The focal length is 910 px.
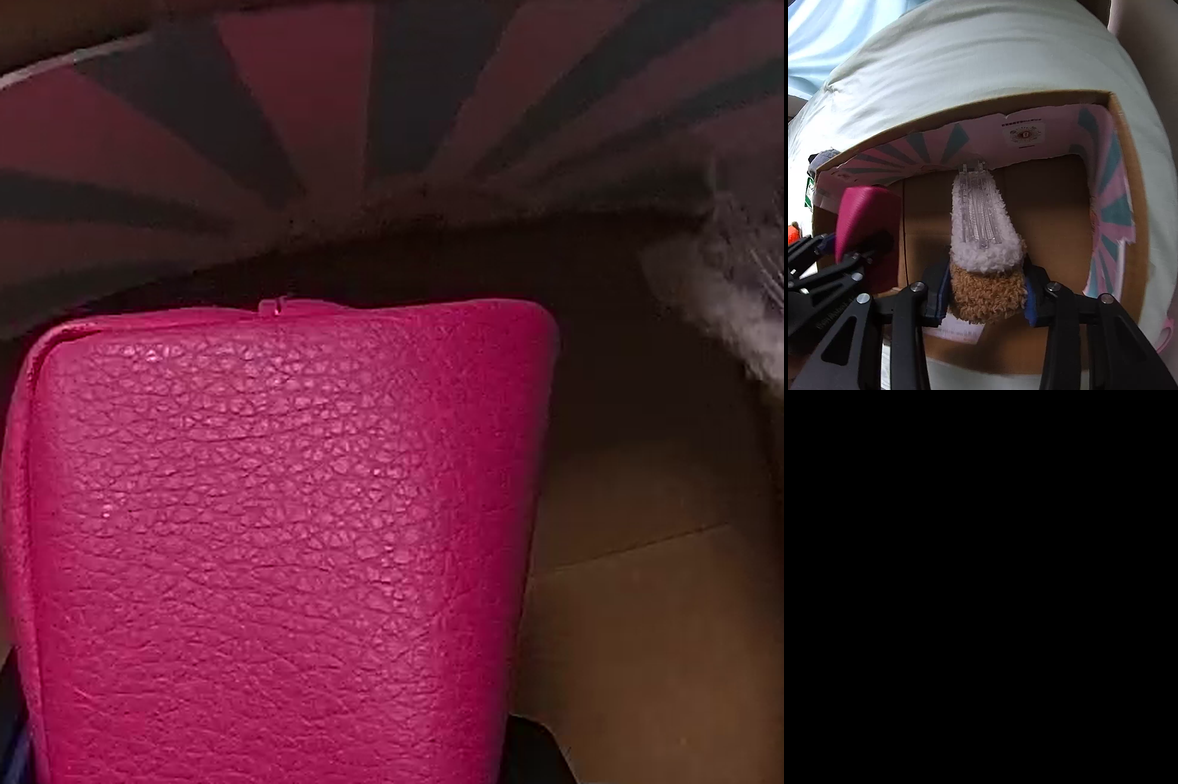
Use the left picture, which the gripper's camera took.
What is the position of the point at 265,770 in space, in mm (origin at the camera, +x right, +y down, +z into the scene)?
(-10, 32, 72)

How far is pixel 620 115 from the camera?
12.1cm

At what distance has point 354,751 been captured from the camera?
73mm

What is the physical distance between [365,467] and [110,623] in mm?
26

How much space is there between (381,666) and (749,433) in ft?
0.418

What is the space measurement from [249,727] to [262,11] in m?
0.067

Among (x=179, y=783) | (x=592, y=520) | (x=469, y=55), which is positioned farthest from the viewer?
(x=592, y=520)

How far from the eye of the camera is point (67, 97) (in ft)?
0.285

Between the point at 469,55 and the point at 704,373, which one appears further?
the point at 704,373

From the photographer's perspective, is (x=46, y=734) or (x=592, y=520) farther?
(x=592, y=520)

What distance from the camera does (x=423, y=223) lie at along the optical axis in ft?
0.496

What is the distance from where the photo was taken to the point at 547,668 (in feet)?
0.532

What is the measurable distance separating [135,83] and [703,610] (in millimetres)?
142

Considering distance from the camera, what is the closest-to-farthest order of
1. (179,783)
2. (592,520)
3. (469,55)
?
1. (179,783)
2. (469,55)
3. (592,520)

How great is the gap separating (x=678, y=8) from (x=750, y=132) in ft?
0.146

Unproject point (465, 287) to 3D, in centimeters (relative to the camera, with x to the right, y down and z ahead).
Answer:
(1.4, -1.9, 16.5)

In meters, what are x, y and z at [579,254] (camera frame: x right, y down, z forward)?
(0.036, -0.026, 0.172)

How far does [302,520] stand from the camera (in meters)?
0.076

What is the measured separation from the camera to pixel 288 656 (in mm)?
74

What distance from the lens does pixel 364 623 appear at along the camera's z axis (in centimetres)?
7.5

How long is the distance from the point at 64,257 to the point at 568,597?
0.107 metres

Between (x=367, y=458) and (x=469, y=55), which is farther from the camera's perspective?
(x=469, y=55)

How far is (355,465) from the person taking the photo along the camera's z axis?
0.078 metres
